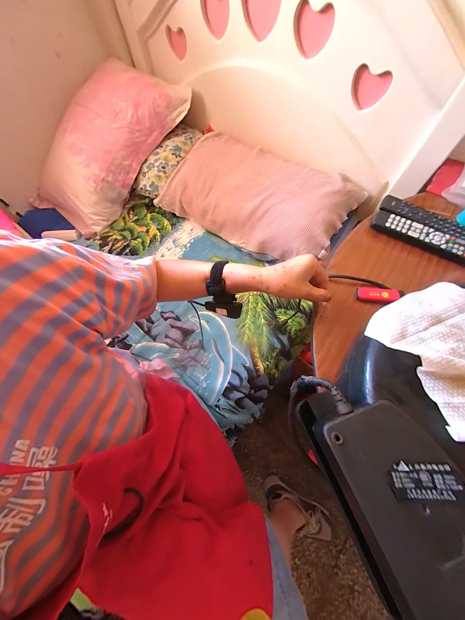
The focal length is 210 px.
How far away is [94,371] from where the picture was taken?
241 mm

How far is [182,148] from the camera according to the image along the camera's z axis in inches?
32.18

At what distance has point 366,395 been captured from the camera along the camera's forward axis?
231 mm

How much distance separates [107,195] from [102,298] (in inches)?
30.17

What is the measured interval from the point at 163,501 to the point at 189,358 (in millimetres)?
337

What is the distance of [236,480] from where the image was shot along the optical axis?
1.720 ft

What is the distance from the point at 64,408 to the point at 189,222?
0.778m

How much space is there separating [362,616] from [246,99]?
1887mm

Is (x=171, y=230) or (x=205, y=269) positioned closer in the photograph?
(x=205, y=269)

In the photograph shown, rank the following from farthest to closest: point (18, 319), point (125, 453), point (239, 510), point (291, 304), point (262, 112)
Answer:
point (262, 112)
point (291, 304)
point (239, 510)
point (125, 453)
point (18, 319)

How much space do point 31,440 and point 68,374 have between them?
6.0 centimetres

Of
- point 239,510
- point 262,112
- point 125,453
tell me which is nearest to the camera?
point 125,453

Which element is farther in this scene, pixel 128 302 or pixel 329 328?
pixel 329 328

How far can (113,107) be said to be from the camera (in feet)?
2.406

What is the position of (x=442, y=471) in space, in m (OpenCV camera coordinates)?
(0.183, 0.140, 0.181)

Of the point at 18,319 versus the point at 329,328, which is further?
the point at 329,328

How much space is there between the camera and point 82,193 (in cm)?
80.8

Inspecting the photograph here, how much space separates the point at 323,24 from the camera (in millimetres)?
502

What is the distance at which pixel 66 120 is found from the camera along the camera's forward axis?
74.8 cm

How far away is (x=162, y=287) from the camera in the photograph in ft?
1.262

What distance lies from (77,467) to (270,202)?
2.436 ft

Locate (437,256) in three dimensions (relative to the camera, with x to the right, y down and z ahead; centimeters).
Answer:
(41.4, -10.9, 42.2)

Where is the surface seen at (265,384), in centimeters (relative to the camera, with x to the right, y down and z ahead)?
(10.2, 23.2, 64.8)
